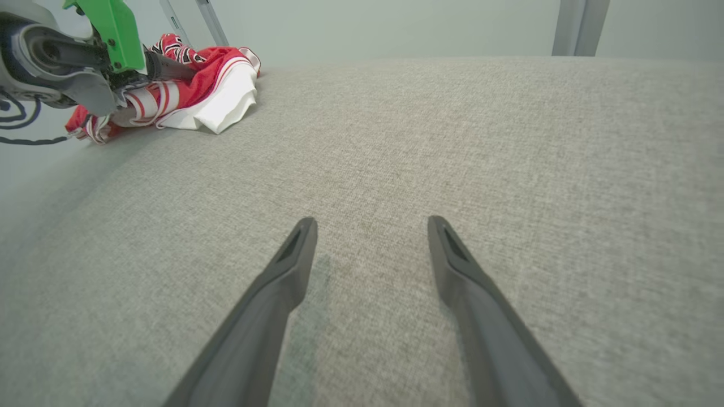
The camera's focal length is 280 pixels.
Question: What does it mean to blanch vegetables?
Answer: Boil briefly, then chill in ice water

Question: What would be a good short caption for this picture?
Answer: Robot grippers over a grey surface

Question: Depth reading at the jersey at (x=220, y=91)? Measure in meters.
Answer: 0.267 meters

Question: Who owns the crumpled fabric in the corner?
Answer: The photo can't tell me that.

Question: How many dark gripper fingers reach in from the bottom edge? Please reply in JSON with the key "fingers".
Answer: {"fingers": 2}

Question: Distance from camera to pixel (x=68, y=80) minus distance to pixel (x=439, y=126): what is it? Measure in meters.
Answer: 0.047 meters

